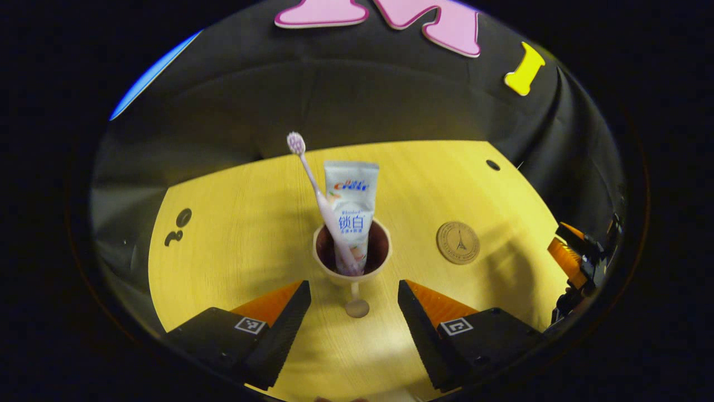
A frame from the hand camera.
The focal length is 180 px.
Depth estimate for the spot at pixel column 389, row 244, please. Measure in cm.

Close to 16.3 cm.

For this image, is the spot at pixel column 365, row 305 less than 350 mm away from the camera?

yes

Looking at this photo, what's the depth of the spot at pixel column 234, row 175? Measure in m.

About 0.341 m from the camera.

